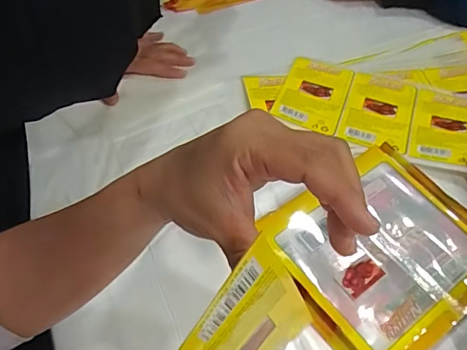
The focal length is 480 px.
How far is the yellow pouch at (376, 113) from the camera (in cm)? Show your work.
Edge pixels: (381, 76), (368, 147)
Physical size ≈ 9.1 cm
Size in pixels = sqrt((381 - 368)^2 + (147 - 76)^2) = 72 px
Distance from the camera = focal length * physical size / size in pixels = 480 * 9.1 / 72 = 60.7 cm
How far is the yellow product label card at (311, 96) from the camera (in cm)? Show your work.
Edge pixels: (324, 62), (302, 128)
Physical size ≈ 9.1 cm
Size in pixels = sqrt((324 - 302)^2 + (128 - 62)^2) = 70 px
Distance from the camera = focal length * physical size / size in pixels = 480 * 9.1 / 70 = 62.4 cm
